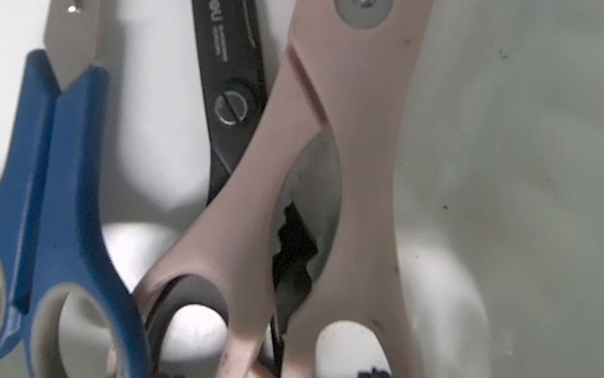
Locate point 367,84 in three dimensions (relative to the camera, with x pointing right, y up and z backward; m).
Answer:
(0.013, 0.020, -0.098)

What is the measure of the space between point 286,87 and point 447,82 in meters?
0.043

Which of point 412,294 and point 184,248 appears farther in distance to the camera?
point 412,294

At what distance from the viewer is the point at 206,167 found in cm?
12.6

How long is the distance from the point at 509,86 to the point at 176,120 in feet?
0.265

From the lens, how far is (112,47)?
11.3cm

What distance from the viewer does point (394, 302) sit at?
10.9cm

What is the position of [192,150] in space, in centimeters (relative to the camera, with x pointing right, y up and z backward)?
(-2.8, 1.0, -12.4)

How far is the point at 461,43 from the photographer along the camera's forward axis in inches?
4.57

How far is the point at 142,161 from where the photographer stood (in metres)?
0.125

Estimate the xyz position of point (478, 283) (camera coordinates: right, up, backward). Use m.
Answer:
(0.046, -0.022, -0.138)

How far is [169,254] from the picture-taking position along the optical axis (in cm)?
11.1

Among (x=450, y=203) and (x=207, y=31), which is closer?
(x=207, y=31)

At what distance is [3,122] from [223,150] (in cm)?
6.0

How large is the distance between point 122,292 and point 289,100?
56mm

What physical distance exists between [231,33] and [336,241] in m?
0.048

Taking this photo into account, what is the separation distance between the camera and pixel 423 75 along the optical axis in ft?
0.389

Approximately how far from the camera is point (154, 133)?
0.122 metres

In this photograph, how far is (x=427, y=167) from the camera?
0.129 m

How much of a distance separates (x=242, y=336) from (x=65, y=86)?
66mm
